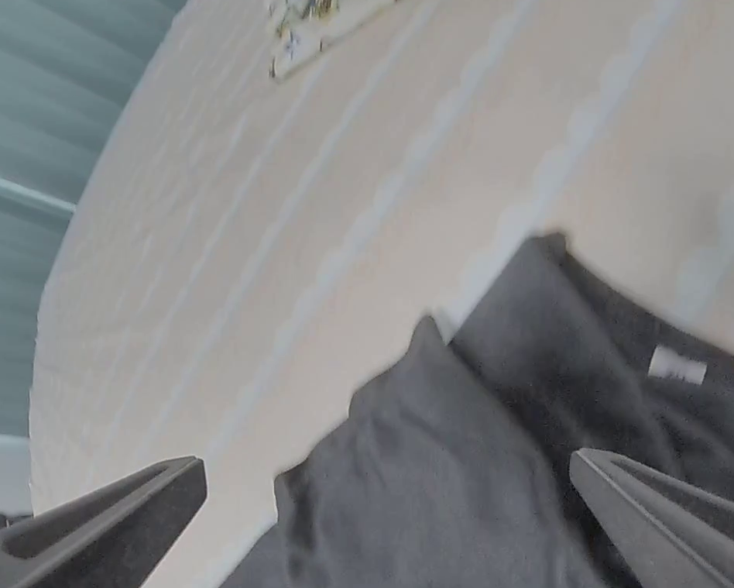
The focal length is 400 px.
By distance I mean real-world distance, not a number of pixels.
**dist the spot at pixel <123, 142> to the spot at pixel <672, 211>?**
approximately 101.2 centimeters

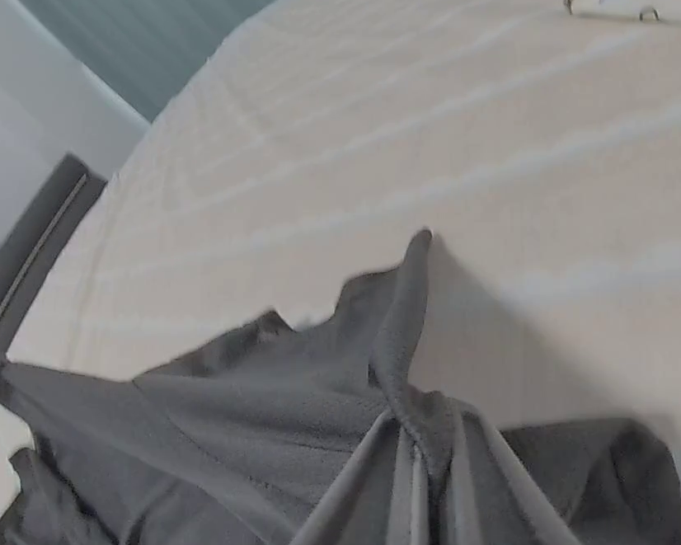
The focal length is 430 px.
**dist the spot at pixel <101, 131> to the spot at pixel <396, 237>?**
approximately 256.1 centimeters

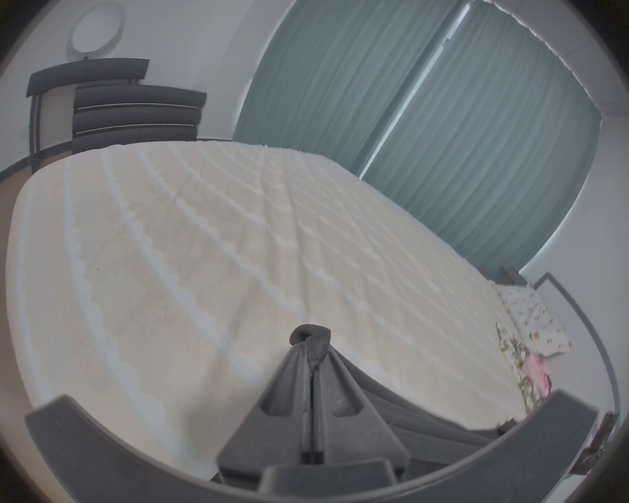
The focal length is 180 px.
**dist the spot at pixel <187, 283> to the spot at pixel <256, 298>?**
approximately 7.0 centimeters

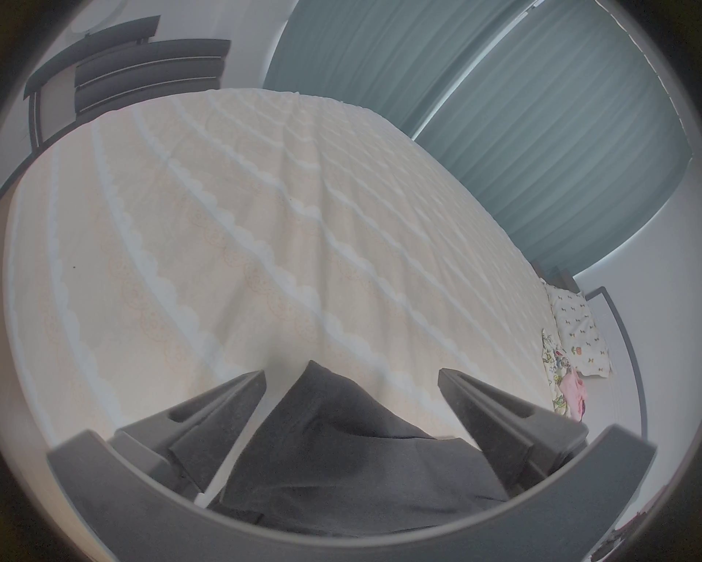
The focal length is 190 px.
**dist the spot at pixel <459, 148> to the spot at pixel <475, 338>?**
approximately 140.8 centimeters

